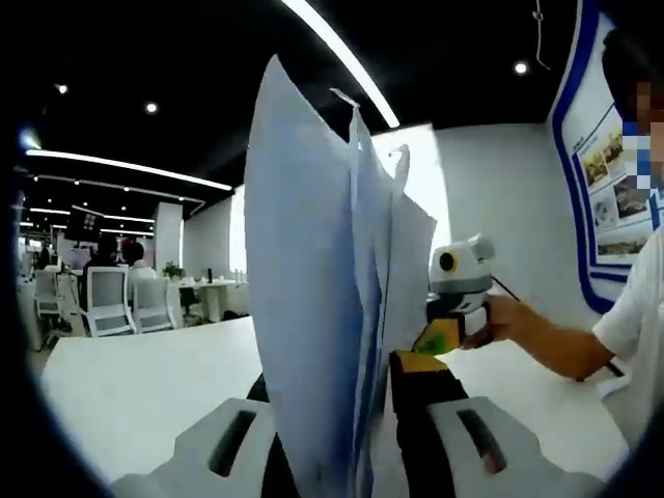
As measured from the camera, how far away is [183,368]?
347 millimetres

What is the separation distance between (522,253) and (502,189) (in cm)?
73.7

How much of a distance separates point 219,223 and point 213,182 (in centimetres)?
125.2

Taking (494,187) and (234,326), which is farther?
(494,187)

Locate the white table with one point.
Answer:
(135, 384)

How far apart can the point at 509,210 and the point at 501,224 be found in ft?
0.647

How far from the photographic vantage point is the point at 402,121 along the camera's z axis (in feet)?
8.473

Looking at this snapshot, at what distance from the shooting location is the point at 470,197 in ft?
7.012

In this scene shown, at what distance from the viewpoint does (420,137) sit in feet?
8.052

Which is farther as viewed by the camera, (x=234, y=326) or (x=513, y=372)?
(x=234, y=326)

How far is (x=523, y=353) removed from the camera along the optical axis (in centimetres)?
37.0

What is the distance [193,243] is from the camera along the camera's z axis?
518.8cm

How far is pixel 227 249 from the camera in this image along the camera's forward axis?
4.198 meters

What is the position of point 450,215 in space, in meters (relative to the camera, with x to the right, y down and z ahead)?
(1.103, -0.382, 2.249)

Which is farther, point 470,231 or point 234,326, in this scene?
point 470,231

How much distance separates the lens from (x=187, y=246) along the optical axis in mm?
5463

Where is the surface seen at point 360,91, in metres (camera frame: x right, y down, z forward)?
(0.104, -1.903, 2.141)

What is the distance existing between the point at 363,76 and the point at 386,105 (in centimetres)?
49.7
